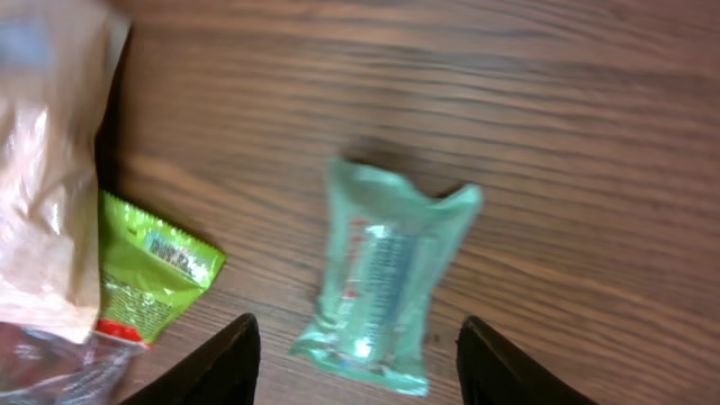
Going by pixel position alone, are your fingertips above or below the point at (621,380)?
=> In the shot, the fingertips are above the point at (621,380).
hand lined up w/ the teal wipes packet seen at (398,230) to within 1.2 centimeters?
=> no
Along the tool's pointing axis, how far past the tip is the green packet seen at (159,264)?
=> The green packet seen at (159,264) is 11.0 centimeters ahead.
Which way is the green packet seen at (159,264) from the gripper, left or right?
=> Looks like left.
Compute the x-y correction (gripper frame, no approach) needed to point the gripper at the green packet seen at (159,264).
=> Aligning the claw with the green packet seen at (159,264) in the gripper's own frame takes 12.0 centimeters to the left and 5.5 centimeters down.
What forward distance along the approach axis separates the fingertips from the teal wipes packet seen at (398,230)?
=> Close to 8.0 centimeters.
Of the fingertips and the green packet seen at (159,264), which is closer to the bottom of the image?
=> The fingertips are nearer the bottom of the image than the green packet seen at (159,264).
